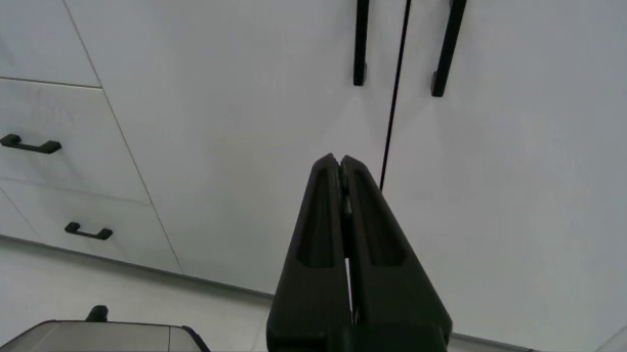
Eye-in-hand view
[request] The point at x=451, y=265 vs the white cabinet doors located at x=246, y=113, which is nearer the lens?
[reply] the white cabinet doors located at x=246, y=113
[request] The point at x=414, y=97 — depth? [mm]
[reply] 366 millimetres
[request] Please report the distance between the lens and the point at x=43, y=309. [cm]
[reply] 79.1 centimetres
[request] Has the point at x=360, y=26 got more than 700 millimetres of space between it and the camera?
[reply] no
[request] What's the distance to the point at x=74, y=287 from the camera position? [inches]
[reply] 32.7 inches
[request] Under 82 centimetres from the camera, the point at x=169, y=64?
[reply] yes
